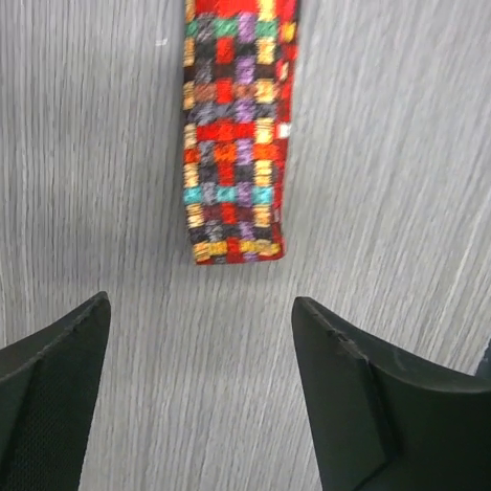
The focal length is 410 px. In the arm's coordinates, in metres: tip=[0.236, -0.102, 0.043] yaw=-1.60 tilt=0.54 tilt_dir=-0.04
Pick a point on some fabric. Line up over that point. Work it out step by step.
Fabric: pixel (240, 47)
Where the gripper would land: (205, 269)
Error right in the picture ~ 0.011 m
Error up in the picture ~ 0.087 m
Picture right, in the arm's axes = (cos(yaw), sin(yaw)) = (cos(-1.60), sin(-1.60)) = (-0.029, -1.000)
Picture up, in the arm's axes = (-sin(yaw), cos(yaw)) = (1.000, -0.029)
Move = error right * picture right + error up * picture up = 0.011 * (-0.029, -1.000) + 0.087 * (1.000, -0.029) = (0.087, -0.014) m
Target = tip + move = (0.236, -0.102) + (0.087, -0.014) = (0.323, -0.116) m
Length of the move = sqrt(0.087**2 + (-0.014)**2) = 0.088 m
Lined up already (within 0.02 m)? 0.088 >= 0.02, so no
